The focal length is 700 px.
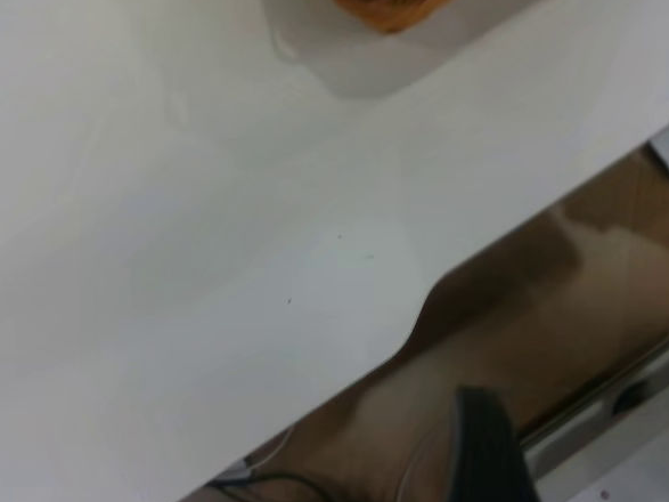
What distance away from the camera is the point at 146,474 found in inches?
16.28

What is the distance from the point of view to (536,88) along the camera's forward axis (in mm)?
428

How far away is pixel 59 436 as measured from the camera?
1.395 ft

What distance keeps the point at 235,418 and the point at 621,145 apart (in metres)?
0.280

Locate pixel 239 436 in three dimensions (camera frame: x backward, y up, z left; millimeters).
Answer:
(-410, -109, 55)

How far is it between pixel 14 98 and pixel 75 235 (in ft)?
0.351

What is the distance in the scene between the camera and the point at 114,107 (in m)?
0.474

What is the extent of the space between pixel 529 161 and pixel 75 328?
297 millimetres

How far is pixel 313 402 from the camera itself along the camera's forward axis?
1.327 feet

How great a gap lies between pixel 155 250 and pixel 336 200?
0.393 ft

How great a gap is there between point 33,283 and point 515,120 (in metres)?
0.319

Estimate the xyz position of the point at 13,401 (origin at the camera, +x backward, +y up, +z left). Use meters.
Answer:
(-0.433, -0.092, 0.196)

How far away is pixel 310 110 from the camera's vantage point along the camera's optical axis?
46.3 cm

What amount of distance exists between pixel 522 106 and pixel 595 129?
4.5cm

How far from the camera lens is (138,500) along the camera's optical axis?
0.410 metres

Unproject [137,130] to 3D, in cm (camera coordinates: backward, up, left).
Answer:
(-46.9, 8.0, 13.1)

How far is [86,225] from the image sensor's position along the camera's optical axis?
45.8 cm

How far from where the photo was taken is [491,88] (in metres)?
0.435
